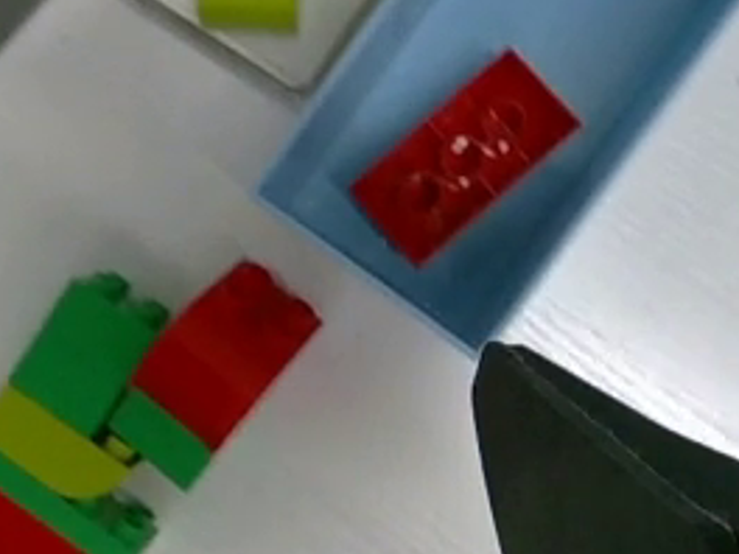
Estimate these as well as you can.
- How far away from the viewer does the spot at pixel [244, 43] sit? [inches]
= 14
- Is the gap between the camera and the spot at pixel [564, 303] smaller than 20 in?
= yes
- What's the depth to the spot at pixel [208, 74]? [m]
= 0.36
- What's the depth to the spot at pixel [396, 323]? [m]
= 0.36
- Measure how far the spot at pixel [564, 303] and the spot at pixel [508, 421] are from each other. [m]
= 0.22
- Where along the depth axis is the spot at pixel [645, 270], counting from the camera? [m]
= 0.35
